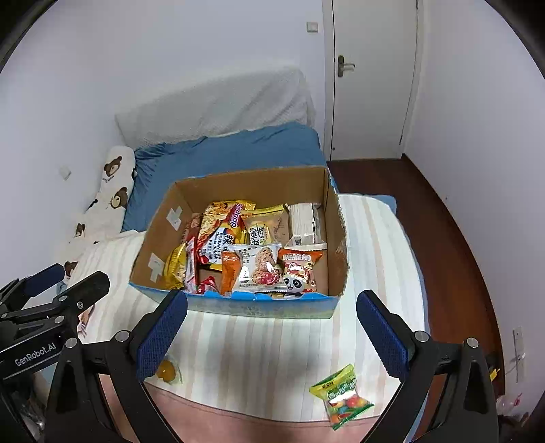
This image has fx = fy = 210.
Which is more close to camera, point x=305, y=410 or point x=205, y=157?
Point x=305, y=410 is nearer.
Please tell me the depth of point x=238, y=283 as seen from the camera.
Its depth is about 12 inches.
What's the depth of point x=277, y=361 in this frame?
11 inches.
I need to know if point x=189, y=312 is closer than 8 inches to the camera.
no
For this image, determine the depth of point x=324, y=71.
Looks like 47 inches.
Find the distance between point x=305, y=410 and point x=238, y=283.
Roughly 9 inches in a straight line.
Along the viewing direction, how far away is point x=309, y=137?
51 inches.
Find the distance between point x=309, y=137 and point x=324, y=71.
Somewhere around 23 inches.
